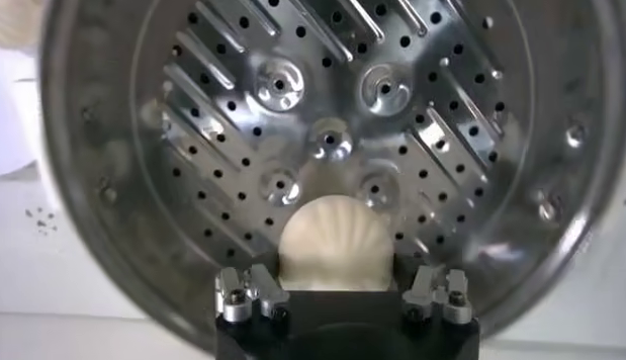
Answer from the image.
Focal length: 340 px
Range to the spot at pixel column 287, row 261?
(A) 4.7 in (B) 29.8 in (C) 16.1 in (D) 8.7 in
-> (D)
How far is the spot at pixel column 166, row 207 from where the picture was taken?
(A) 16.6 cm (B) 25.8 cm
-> (B)
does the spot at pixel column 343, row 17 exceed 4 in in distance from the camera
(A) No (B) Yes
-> (B)
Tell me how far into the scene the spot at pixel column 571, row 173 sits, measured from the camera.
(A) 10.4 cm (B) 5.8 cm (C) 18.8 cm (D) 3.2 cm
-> (C)
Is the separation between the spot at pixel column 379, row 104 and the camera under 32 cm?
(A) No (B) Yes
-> (B)
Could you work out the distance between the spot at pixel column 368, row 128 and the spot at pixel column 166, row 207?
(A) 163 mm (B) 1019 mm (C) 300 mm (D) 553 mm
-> (A)
